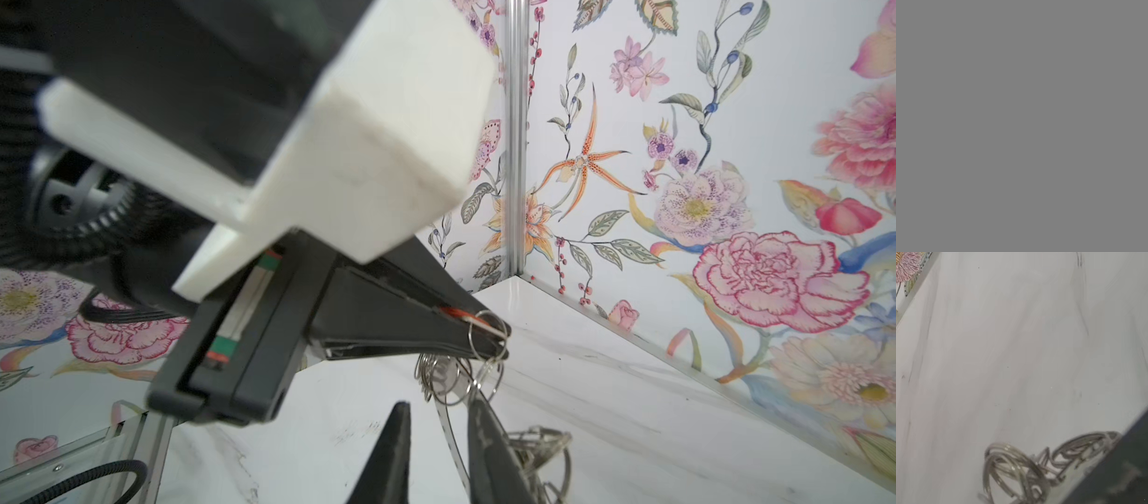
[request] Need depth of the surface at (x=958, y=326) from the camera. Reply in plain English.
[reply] The depth of the surface at (x=958, y=326) is 21.0 inches.
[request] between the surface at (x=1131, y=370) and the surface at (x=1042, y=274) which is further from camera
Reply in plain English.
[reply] In this photo, of the surface at (x=1131, y=370) and the surface at (x=1042, y=274), the more distant one is the surface at (x=1042, y=274).
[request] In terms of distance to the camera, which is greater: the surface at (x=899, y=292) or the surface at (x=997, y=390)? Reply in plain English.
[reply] When the surface at (x=899, y=292) and the surface at (x=997, y=390) are compared by camera distance, the farther is the surface at (x=899, y=292).
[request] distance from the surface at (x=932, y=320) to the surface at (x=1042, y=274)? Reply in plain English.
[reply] Measured in 3D, the distance from the surface at (x=932, y=320) to the surface at (x=1042, y=274) is 7.4 inches.
